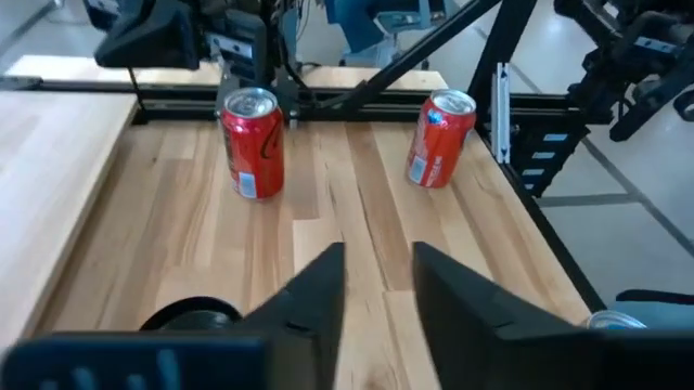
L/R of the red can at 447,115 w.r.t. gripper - right
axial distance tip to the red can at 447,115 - 31.2cm
